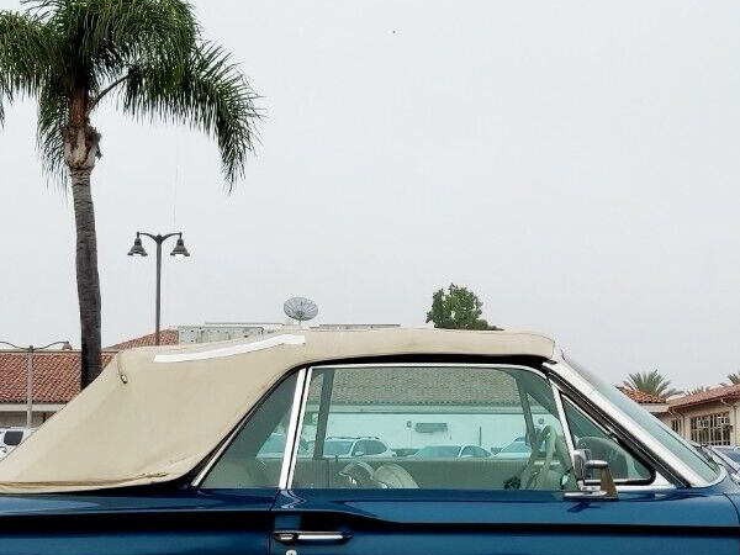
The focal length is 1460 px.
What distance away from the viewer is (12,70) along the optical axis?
2038 cm

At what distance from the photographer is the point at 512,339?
4.71 meters

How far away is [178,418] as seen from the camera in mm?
4769

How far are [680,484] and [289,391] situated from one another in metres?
1.29

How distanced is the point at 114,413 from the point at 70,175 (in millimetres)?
16450

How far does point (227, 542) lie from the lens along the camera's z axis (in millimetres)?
4441

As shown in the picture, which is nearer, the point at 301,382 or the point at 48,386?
the point at 301,382

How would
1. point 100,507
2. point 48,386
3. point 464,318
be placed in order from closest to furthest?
point 100,507
point 48,386
point 464,318

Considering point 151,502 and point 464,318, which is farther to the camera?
point 464,318

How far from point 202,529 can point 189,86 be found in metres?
17.4

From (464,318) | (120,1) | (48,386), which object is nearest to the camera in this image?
(120,1)

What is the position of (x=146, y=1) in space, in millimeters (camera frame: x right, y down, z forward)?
(-3098, -3812, 20428)

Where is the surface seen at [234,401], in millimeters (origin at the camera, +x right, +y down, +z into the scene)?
(-438, 403, 4722)

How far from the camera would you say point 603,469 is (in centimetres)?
443

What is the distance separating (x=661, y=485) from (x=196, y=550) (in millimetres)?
1458

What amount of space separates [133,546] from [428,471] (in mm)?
991

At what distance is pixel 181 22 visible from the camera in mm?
20687

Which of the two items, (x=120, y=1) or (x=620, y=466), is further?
(x=120, y=1)

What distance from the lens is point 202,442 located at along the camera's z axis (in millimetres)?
4666

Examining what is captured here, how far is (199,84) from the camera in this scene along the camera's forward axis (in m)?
21.4

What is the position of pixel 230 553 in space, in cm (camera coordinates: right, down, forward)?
(-43, 84, 443)

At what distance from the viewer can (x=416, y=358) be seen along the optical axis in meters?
4.72

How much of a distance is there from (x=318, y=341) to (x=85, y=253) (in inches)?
646
